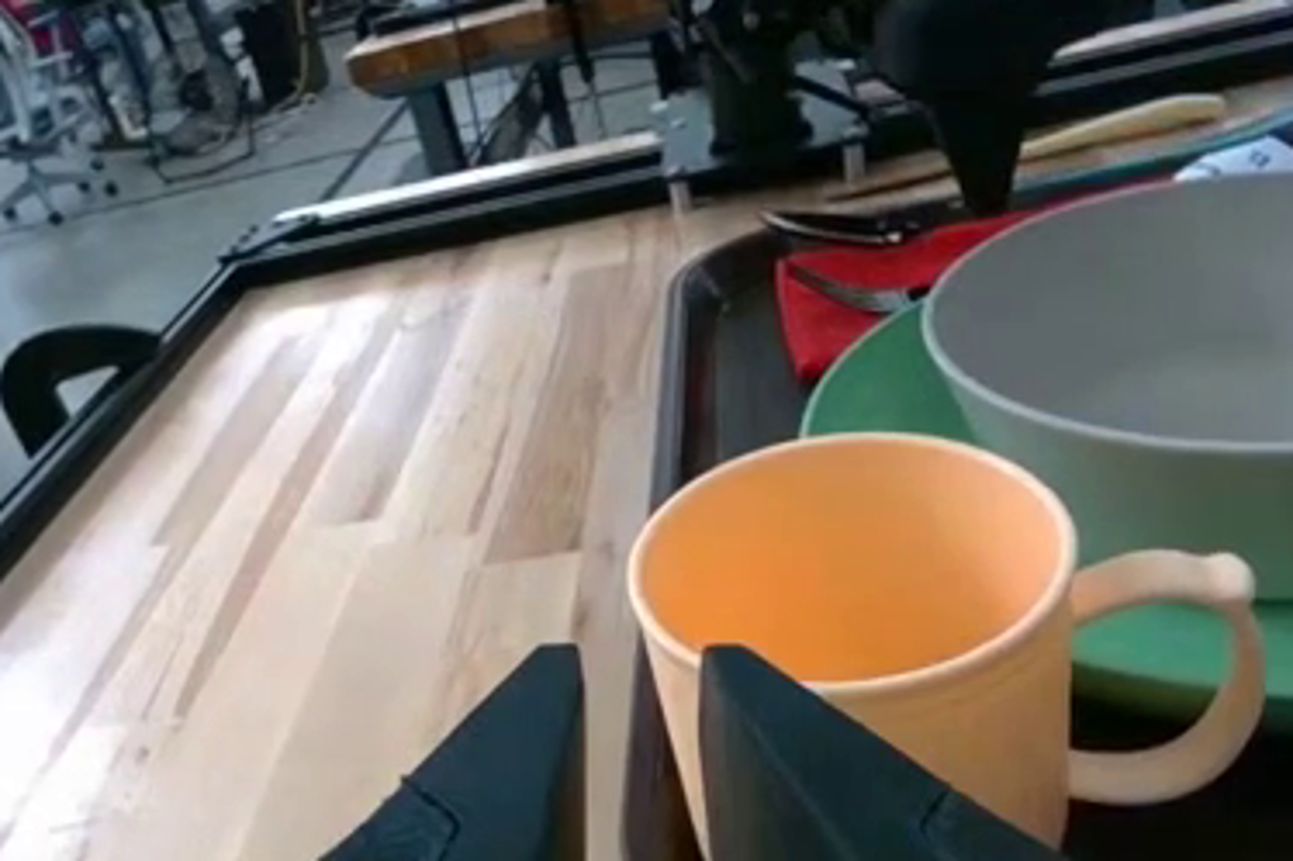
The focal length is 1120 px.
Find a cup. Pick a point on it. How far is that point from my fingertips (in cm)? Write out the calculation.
Where the fingertips would meet: at (657, 708), depth ≈ 11.0 cm
Cup: at (866, 554), depth ≈ 25.4 cm
Forward = object depth − fingertip depth = 25.4 − 11.0 = 14.4 cm
Right of the fingertips ≈ 6.1 cm
Down from the fingertips ≈ -0.9 cm
Straight-line distance = √(forward² + right² + down²) = √(14.4² + 6.1² + (-0.9)²) = 15.7 cm
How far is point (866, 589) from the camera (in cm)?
25.7
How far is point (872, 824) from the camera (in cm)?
7.0
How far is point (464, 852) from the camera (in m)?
0.066
